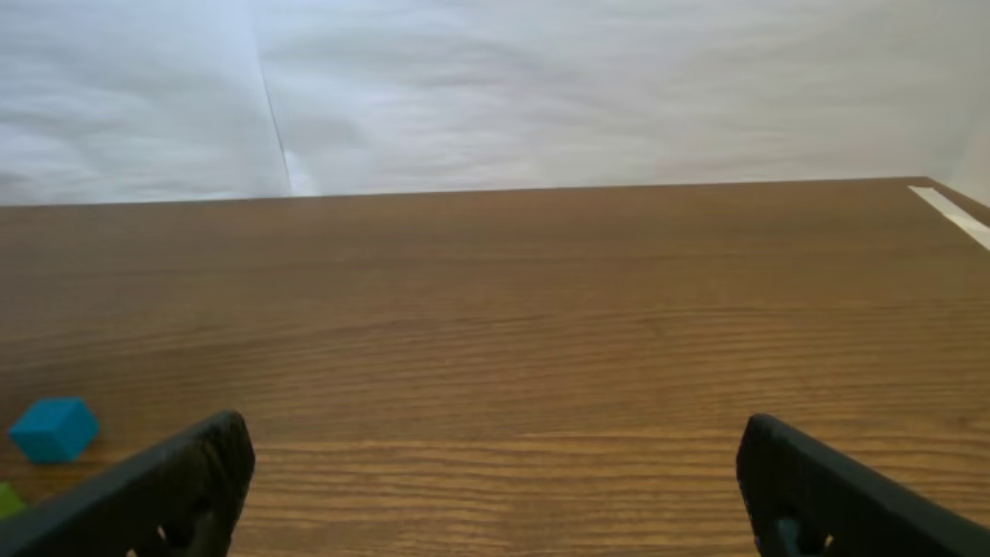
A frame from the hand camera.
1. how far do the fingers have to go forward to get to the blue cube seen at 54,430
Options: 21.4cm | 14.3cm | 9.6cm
14.3cm
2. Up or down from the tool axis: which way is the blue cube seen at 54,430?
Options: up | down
down
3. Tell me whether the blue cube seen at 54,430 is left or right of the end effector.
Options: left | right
left
